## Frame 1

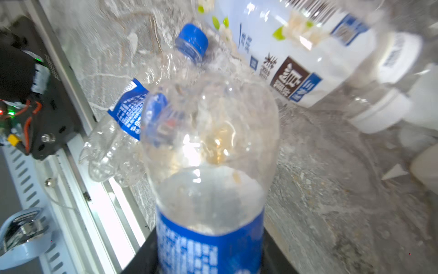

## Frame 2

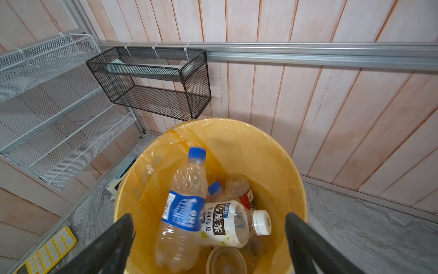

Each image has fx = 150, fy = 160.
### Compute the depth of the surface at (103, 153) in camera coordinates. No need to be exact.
The camera depth at the surface at (103, 153) is 27 inches.

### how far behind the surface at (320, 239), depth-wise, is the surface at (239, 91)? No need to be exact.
The difference in camera distance, the surface at (239, 91) minus the surface at (320, 239), is 15 inches.

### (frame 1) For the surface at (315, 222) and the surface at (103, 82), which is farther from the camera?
Between the surface at (315, 222) and the surface at (103, 82), the object deeper in the scene is the surface at (103, 82).

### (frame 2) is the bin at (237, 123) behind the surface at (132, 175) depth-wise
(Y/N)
Y

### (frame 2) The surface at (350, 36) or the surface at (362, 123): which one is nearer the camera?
In the depth comparison of the surface at (350, 36) and the surface at (362, 123), the closer one is the surface at (350, 36).

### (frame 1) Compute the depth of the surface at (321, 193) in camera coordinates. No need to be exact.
From where the picture was taken, the surface at (321, 193) is about 5 inches away.

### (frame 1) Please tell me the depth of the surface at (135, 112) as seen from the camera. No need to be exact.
Judging by eye, the surface at (135, 112) is 5 inches from the camera.

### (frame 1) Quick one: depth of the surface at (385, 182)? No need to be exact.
From where the picture was taken, the surface at (385, 182) is about 5 inches away.

